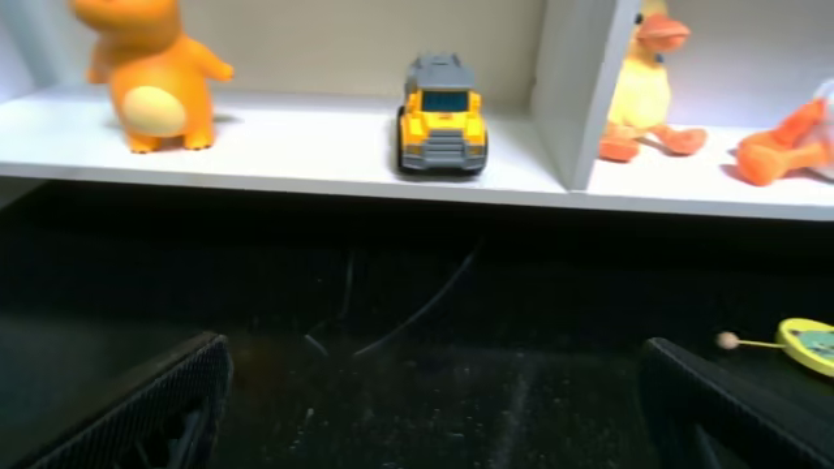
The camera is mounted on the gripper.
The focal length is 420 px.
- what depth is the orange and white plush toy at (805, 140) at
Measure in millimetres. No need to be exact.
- 304 millimetres
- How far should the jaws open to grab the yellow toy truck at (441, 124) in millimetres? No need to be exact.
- 55 millimetres
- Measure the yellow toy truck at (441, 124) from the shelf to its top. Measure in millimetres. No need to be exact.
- 69 millimetres
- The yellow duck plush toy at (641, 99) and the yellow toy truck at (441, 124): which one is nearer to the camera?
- The yellow toy truck
